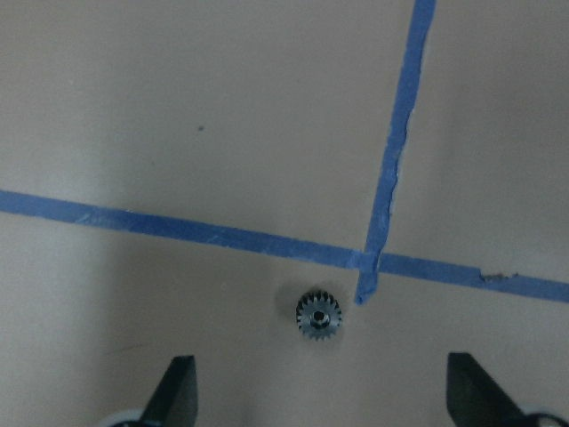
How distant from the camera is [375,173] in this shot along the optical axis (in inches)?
7.81

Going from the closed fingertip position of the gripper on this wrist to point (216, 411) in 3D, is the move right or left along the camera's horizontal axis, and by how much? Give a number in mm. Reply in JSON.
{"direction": "left", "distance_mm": 48}

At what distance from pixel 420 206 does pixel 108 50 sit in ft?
0.536

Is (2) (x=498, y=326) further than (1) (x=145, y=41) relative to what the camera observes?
Yes

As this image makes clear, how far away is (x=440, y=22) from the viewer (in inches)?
7.53

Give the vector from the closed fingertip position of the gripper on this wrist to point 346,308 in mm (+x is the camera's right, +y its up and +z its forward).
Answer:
(17, 11, 46)

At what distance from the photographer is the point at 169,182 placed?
0.196 m

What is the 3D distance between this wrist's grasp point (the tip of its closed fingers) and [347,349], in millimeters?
52

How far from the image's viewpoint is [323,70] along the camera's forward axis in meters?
0.192

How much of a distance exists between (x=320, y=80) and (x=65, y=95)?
11.8 cm

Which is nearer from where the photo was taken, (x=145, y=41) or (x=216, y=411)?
(x=145, y=41)

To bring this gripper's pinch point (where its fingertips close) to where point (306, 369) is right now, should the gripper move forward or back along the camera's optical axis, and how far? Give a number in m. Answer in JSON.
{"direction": "forward", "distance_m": 0.049}

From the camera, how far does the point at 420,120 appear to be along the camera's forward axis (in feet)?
0.644

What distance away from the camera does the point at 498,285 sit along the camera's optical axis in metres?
0.207

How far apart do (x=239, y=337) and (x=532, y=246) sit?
0.153m

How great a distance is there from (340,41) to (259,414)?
7.40 inches

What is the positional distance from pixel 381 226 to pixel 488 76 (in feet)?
0.284

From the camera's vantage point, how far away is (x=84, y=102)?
0.191 m

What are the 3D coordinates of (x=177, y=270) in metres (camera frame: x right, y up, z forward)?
(-0.053, -0.027, 0.201)

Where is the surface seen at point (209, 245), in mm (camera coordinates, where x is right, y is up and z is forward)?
(-38, -15, 200)

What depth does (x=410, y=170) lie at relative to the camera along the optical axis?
0.199 metres

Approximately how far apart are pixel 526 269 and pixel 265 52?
0.547 ft

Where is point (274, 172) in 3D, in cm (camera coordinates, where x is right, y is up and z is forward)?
(-0.6, 2.1, 19.7)

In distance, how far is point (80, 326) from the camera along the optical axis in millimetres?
203
